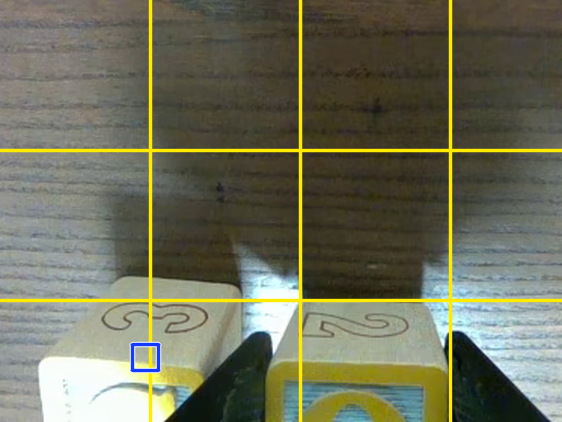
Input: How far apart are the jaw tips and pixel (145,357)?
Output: 3.7 cm
